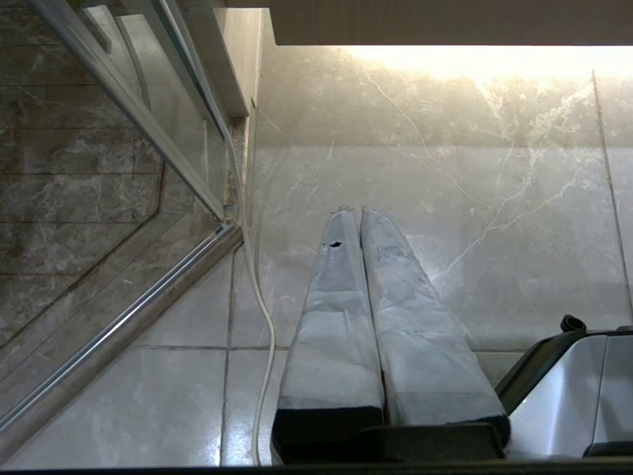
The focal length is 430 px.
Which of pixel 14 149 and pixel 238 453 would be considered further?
pixel 14 149

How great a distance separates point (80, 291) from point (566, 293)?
24.72 inches

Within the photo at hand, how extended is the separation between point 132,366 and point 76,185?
25.8 centimetres

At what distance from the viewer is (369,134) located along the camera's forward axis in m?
0.617

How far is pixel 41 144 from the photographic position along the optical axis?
2.005 feet

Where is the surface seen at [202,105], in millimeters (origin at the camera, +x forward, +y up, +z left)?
(489, 148, 130)

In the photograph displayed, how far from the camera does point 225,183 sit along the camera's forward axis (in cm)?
57.5

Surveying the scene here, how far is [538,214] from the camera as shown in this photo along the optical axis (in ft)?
1.896

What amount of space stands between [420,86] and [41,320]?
0.605 meters

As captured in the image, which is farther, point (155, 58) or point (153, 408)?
point (153, 408)

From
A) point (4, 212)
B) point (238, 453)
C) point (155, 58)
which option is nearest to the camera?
point (155, 58)

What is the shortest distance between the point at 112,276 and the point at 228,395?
21.5cm

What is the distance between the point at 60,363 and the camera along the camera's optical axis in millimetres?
529

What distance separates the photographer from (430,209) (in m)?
0.587

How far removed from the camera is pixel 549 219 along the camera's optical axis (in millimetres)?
576

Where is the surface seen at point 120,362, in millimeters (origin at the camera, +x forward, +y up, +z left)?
(549, -160, 250)

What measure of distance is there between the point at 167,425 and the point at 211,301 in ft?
0.527

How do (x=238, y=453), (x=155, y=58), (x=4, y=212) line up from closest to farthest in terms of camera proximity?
(x=155, y=58) → (x=238, y=453) → (x=4, y=212)

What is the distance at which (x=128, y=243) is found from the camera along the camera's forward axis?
57.2 cm

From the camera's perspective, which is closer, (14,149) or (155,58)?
(155,58)

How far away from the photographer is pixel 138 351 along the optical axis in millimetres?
552

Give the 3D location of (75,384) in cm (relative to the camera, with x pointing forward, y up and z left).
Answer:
(53.2, -18.2, 29.9)

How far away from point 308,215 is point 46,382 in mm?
386
